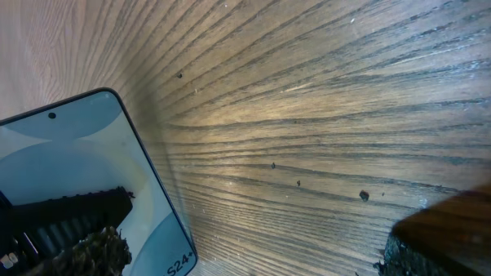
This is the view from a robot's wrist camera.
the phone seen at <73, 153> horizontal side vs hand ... left
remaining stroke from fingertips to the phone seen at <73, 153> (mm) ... 64
